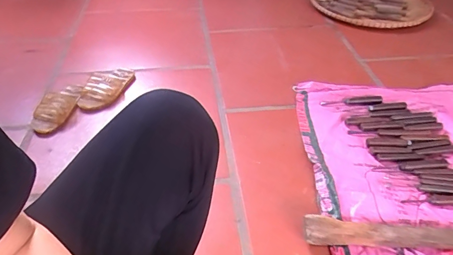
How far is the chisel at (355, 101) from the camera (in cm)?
105.4
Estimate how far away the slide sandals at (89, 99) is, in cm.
102.1
